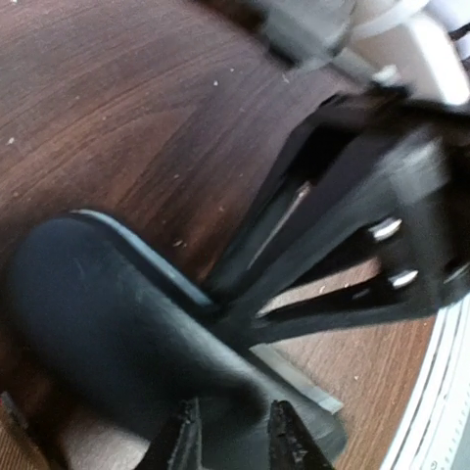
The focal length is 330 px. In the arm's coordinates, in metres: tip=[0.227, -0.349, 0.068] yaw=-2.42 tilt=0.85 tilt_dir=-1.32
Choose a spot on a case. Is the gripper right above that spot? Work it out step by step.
Case: at (105, 313)
Going straight down, the gripper lands at: (220, 410)
Error right in the image ≈ -0.038 m
Error up in the image ≈ 0.031 m
Image right, in the arm's axes = (cos(yaw), sin(yaw)) = (cos(-2.42), sin(-2.42)) = (-0.751, -0.661)
Image up, in the arm's axes = (-sin(yaw), cos(yaw)) = (0.661, -0.751)
Move = error right · image right + error up · image up = -0.038 · (-0.751, -0.661) + 0.031 · (0.661, -0.751) = (0.049, 0.002) m
Target = tip + move = (0.227, -0.349) + (0.049, 0.002) = (0.276, -0.347) m
Length of the move = √(0.049² + 0.002²) = 0.049 m
Lined up (within 0.02 m)? 0.049 ≥ 0.02, so no
